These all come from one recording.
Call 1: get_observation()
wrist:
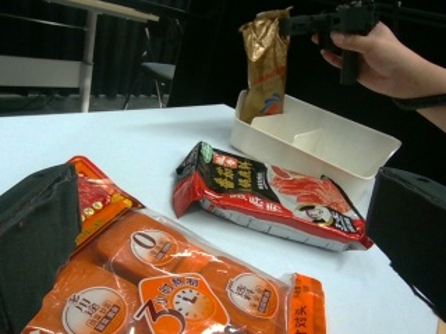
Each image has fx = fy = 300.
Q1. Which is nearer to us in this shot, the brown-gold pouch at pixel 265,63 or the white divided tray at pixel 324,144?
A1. brown-gold pouch

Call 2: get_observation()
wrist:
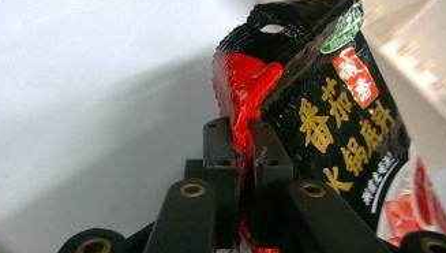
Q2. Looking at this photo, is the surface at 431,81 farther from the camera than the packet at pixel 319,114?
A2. yes

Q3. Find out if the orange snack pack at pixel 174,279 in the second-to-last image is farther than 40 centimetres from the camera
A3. no

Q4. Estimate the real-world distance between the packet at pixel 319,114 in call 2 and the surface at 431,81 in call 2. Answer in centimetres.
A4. 26.3

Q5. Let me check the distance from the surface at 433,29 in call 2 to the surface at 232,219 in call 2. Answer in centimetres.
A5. 31.9

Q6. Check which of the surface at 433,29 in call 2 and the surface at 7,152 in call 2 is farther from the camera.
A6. surface at 433,29 in call 2

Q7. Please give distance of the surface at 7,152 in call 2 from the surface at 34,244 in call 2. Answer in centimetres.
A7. 4.5

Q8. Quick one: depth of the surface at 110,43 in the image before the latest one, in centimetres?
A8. 215.1

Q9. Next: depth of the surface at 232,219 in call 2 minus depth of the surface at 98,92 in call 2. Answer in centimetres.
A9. -8.8

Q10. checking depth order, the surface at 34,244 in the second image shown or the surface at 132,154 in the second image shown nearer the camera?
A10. surface at 34,244 in the second image shown

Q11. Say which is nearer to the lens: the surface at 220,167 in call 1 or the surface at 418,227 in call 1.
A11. surface at 418,227 in call 1

